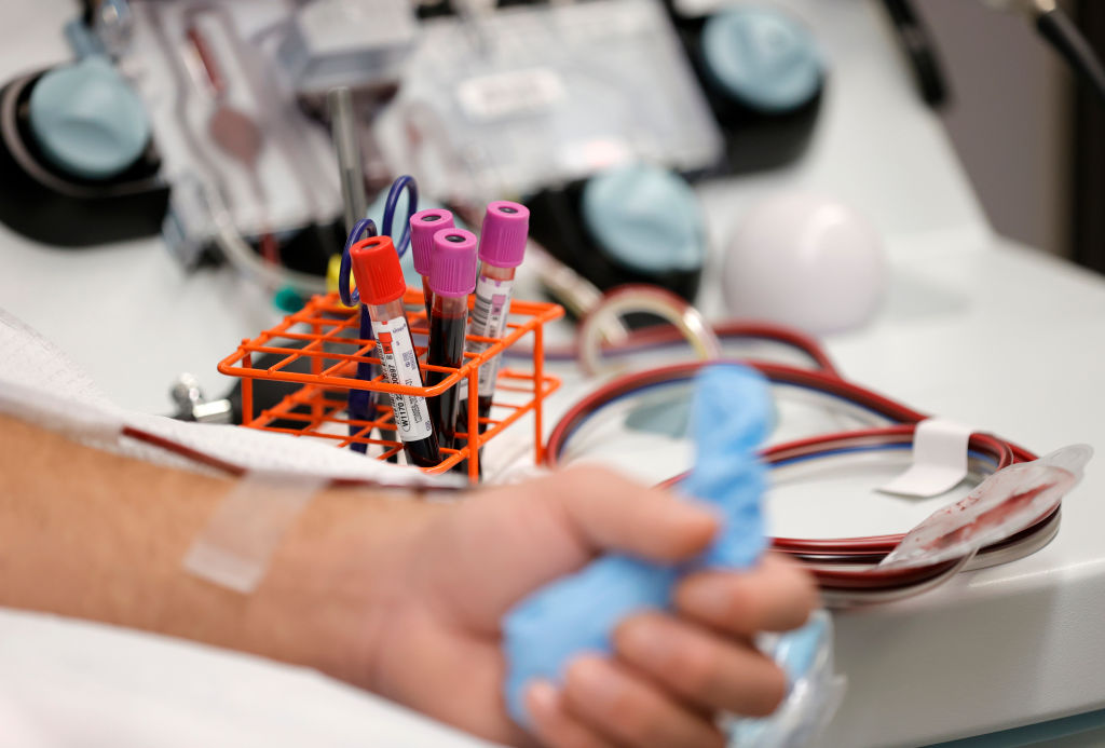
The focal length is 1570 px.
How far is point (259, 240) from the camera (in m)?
0.93
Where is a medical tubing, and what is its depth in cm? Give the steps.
Pixel: (801, 446)
Endpoints: (581, 402), (1053, 512)
Size in the image = sqrt((1053 - 581)**2 + (512 - 402)**2) = 485 px
Physical size ~ 22.9 cm
Distance from the camera = focal length * physical size / size in the image = 1570 * 22.9 / 485 = 74.1 cm
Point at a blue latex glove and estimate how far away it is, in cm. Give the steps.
Pixel: (639, 579)
Endpoints: (509, 708), (772, 407)
Size in the image = sqrt((772 - 509)**2 + (708 - 407)**2) = 400 px
Physical size ~ 12.4 cm
Distance from the camera = focal length * physical size / size in the image = 1570 * 12.4 / 400 = 48.7 cm
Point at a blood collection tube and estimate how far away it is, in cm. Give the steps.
Pixel: (494, 288)
Endpoints: (480, 432), (509, 202)
Size in the image = sqrt((509 - 480)**2 + (432 - 202)**2) = 232 px
Physical size ~ 9.6 cm
Distance from the camera = focal length * physical size / size in the image = 1570 * 9.6 / 232 = 65.0 cm
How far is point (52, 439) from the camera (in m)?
0.59
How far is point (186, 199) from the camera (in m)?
0.91
